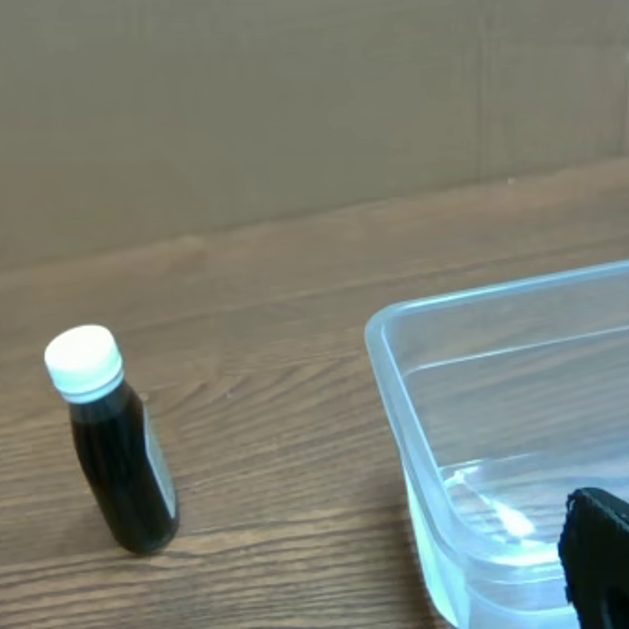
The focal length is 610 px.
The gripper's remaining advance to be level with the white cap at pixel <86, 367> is 140mm.
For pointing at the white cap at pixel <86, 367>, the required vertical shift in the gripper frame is down.
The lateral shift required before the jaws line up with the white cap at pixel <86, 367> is 77mm to the left.
